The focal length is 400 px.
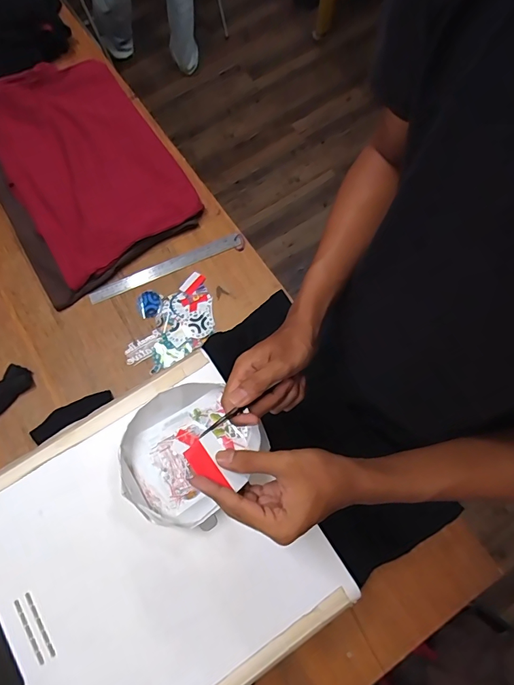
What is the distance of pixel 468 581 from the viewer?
659 millimetres

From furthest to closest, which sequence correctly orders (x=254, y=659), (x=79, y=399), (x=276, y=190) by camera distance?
(x=276, y=190) → (x=79, y=399) → (x=254, y=659)

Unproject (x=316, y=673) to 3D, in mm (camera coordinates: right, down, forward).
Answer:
(93, 515, 628)

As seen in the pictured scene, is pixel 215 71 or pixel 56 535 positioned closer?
pixel 56 535

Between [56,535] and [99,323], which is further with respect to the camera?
[99,323]

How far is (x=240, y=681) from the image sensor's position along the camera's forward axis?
0.492 meters

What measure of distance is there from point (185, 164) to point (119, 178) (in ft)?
0.504

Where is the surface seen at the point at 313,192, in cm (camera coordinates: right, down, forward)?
(25.6, -67.5, 181.3)

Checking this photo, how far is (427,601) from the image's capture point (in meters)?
0.645

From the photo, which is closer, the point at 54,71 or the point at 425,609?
the point at 425,609

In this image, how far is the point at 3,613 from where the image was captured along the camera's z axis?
515 millimetres

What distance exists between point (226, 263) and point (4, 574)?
2.049ft

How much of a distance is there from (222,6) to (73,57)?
5.166 feet

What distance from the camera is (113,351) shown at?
0.785 meters

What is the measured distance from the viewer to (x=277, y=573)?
0.529m

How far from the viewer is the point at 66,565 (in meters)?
0.533

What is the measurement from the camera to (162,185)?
2.911ft

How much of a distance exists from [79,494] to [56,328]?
1.242 ft

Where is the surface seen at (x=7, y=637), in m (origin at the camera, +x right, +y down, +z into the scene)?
(-0.315, 0.373, 0.510)

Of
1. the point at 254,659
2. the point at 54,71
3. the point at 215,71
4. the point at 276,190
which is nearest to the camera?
the point at 254,659

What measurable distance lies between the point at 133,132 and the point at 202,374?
26.19 inches

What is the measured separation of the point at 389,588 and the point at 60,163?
1.053 m

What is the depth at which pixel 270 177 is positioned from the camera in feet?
6.069
